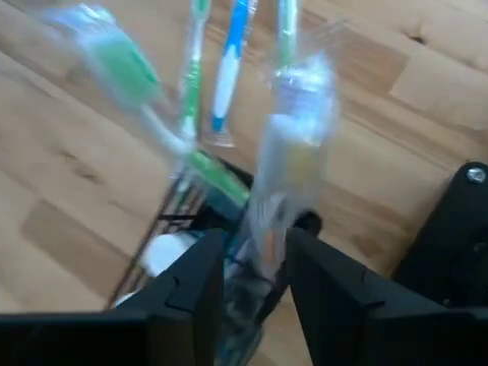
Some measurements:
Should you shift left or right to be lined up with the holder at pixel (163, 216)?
Left

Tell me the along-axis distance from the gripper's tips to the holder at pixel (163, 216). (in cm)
14.4 cm

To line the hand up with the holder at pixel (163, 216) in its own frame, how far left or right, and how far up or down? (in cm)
6.4 cm left; 6.4 cm down

